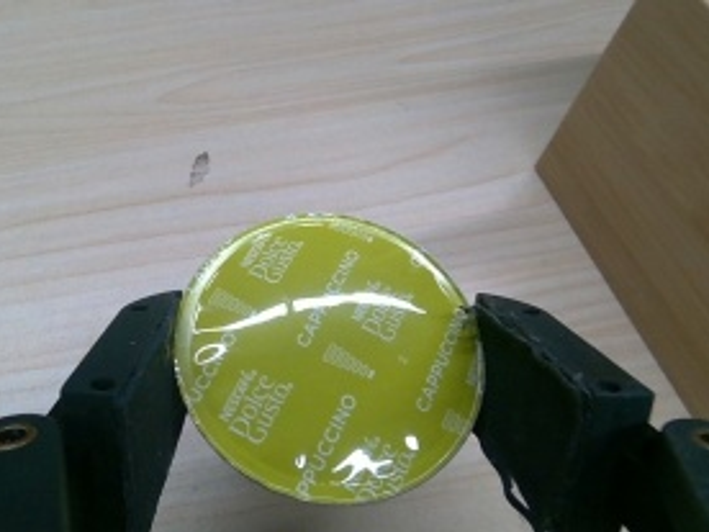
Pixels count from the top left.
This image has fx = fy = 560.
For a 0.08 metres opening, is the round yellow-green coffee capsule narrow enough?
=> yes
